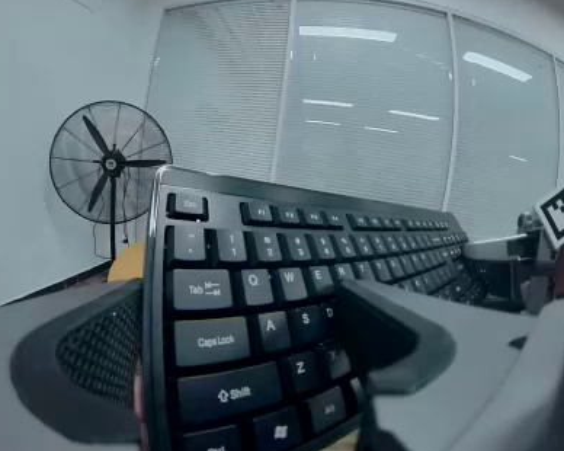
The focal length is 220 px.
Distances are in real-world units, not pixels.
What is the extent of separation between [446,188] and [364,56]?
37.37 inches

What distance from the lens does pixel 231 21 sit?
107.9 cm

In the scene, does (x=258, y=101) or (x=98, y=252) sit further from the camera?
(x=98, y=252)

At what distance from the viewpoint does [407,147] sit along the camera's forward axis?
3.905 ft

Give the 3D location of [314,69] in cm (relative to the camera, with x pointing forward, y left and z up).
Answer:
(113.0, -23.3, 93.7)

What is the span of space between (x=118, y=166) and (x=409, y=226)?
144.3 centimetres

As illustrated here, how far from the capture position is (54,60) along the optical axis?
63.2 centimetres

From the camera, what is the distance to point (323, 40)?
106.7 centimetres

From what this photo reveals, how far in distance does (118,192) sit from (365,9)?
205.0 centimetres

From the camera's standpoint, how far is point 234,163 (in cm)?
135.5

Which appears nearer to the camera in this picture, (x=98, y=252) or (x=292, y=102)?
(x=292, y=102)

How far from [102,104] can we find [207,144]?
71.8cm

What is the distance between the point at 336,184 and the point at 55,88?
6.109 feet

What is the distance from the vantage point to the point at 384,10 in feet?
3.130

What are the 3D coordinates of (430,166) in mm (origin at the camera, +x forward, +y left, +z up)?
(1200, -912, 315)

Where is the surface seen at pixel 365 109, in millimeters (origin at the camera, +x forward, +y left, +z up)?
(1163, -517, 658)

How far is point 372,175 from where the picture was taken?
126.2cm

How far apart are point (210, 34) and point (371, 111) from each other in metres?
1.240

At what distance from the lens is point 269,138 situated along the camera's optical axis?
1284mm

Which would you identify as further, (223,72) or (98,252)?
(98,252)

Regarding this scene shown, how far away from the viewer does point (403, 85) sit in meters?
1.090
